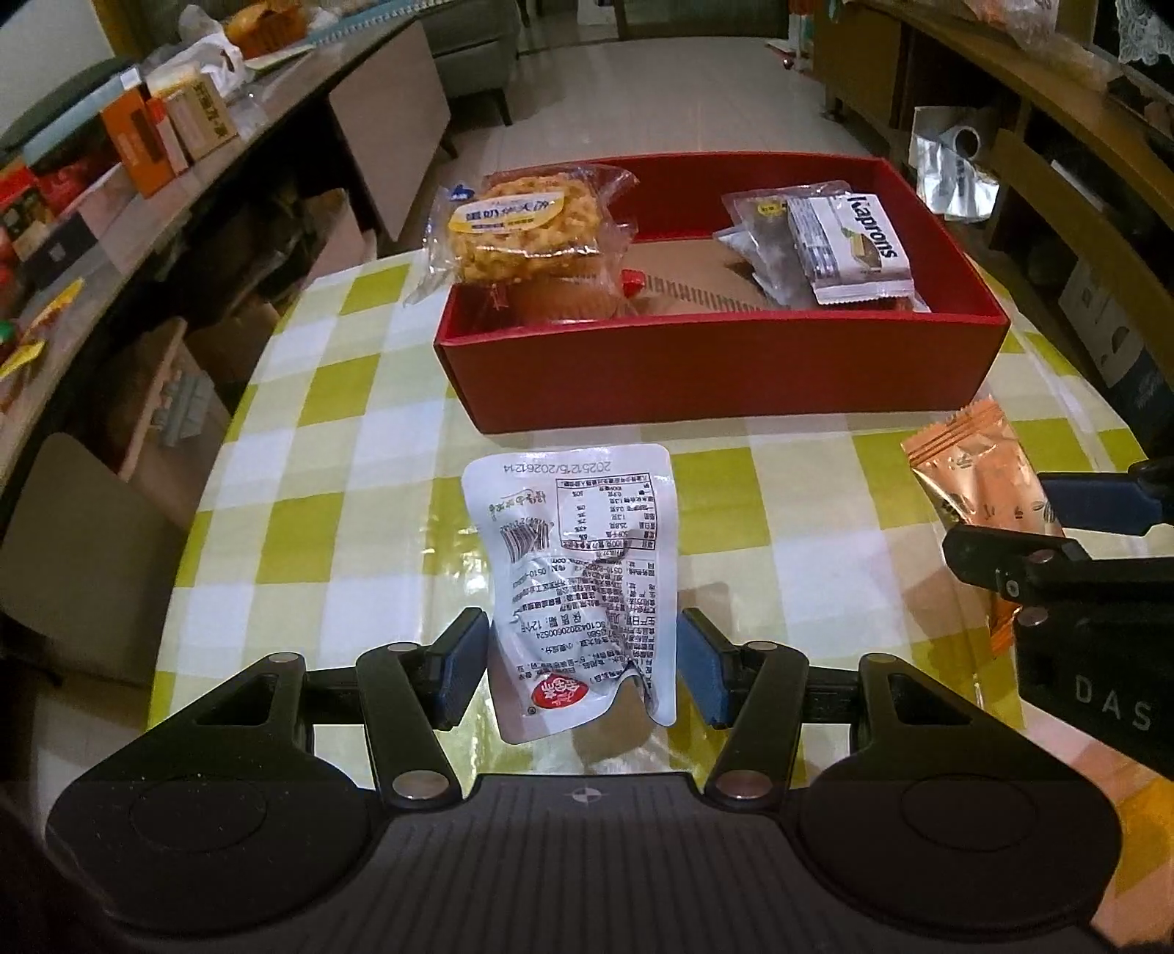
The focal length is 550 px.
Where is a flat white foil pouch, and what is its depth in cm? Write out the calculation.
Location: (580, 566)
Endpoints: (564, 450), (595, 719)
Apparent span = sqrt((595 - 564)**2 + (719 - 450)**2) = 271 px
Physical span ~ 8.1 cm
Distance = focal length * physical span / apparent span = 550 * 8.1 / 271 = 16.4 cm
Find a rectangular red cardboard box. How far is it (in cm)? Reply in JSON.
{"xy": [720, 368], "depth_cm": 24.5}
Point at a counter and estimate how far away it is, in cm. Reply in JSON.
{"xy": [353, 441], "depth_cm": 31.0}
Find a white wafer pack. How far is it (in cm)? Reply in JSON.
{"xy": [855, 246], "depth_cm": 24.5}
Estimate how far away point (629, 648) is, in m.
0.147
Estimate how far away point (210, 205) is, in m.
0.341
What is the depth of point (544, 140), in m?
1.092
